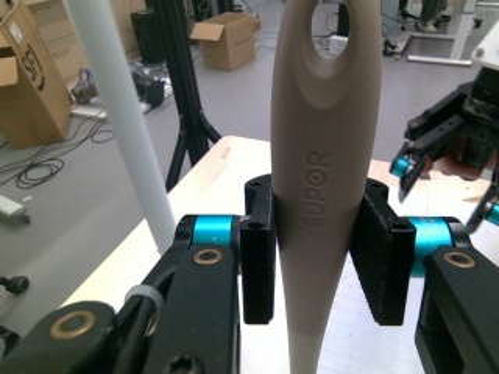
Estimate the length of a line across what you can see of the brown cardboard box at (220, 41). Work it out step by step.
Physical span ≈ 46.5 cm
Edge pixels: (200, 41), (253, 41)
Apparent span = 253 − 200 = 53 px
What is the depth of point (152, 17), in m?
2.741
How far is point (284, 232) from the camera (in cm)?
9.6
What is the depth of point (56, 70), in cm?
216.7
